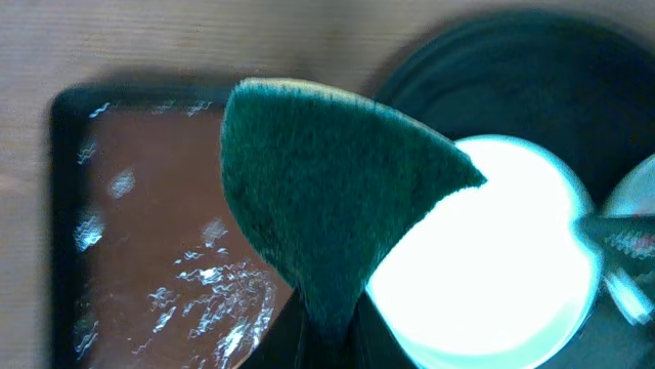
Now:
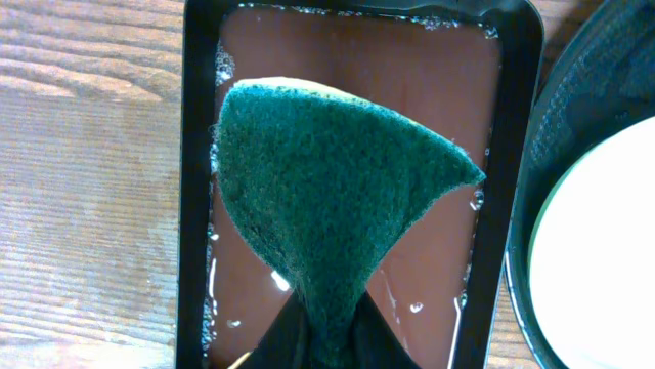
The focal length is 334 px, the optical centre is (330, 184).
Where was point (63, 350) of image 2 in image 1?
out of view
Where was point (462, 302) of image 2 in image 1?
hidden
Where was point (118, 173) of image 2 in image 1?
out of view
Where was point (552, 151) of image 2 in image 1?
hidden
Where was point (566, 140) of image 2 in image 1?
hidden
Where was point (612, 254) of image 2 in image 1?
[436, 274]
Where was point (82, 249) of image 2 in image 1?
out of view
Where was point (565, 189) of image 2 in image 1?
hidden
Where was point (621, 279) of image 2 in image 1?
[447, 293]
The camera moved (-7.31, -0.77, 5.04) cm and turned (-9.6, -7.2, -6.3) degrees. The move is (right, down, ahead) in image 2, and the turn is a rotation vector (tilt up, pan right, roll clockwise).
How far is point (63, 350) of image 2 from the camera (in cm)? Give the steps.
Match in image 1: out of view, so can't triangulate
Depth ≈ 25.1 cm
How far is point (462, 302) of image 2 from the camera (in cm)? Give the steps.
Match in image 1: hidden, so can't triangulate
Depth ≈ 22.2 cm
